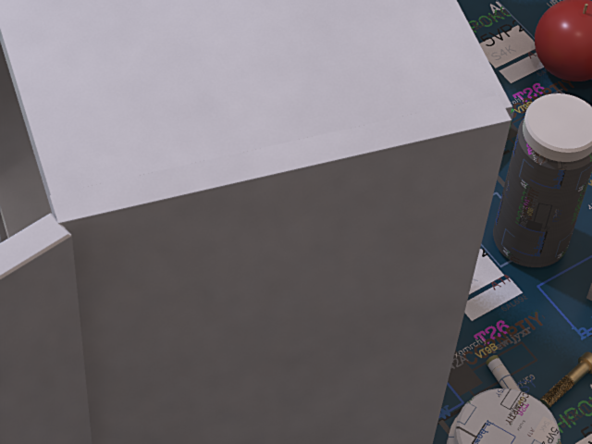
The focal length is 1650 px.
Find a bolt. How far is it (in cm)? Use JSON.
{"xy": [569, 380], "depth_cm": 125.4}
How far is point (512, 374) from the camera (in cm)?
126.9
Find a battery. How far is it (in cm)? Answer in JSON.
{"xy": [501, 373], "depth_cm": 125.7}
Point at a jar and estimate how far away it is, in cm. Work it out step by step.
Pixel: (545, 180)
Opposite edges: (508, 170), (586, 190)
Apparent size = sqrt((586 - 508)^2 + (190 - 170)^2) = 81 px
Real size: about 6.1 cm
Depth = focal length * real size / apparent size = 1650 * 6.1 / 81 = 124.3 cm
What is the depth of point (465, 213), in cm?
73.0
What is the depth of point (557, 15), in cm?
141.4
